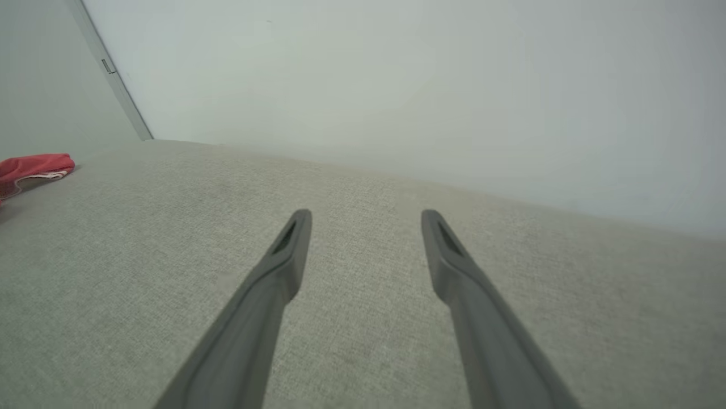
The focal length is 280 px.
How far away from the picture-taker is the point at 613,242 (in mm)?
226

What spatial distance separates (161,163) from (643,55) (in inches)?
24.61

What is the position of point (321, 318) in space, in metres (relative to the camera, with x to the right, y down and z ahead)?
(-0.025, 0.075, 0.176)

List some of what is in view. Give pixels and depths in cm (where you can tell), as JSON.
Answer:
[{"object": "pale wall", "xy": [397, 86], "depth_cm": 42.7}, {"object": "garment", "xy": [34, 168]}]

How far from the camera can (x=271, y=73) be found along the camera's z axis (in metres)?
0.512

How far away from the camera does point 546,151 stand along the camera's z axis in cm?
38.8

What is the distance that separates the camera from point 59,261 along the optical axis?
23.1 cm

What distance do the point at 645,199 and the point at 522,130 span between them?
0.194m

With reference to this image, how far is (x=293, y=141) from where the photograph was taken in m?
0.580

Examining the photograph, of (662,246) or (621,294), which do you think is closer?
(621,294)

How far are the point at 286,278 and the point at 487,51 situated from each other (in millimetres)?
395

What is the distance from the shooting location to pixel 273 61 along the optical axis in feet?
1.629

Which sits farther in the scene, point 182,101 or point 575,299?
point 182,101

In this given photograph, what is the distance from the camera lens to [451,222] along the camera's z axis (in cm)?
25.3

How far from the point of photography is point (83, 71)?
2.138 ft

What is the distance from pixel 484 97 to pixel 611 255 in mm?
258

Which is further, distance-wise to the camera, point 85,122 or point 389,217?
point 85,122

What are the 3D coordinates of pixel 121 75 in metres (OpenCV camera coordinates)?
(-0.647, -0.339, 0.719)
